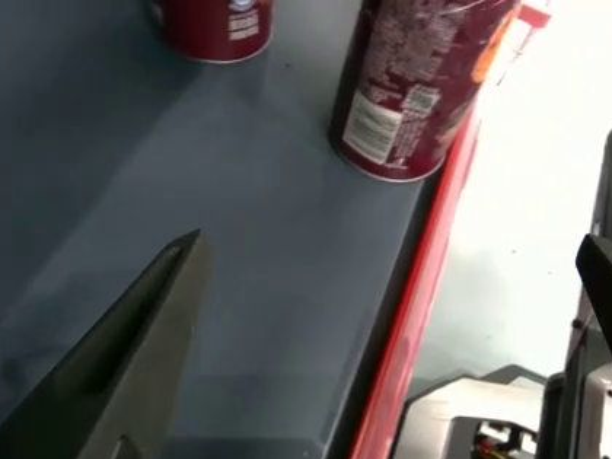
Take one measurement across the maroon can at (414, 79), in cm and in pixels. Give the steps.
Physical size ≈ 6.0 cm
Edges: (347, 59), (474, 98)
Size in the image = sqrt((474 - 347)^2 + (98 - 59)^2) = 133 px
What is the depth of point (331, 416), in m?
0.19
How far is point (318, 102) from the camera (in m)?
0.26
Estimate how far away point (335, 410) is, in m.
0.19
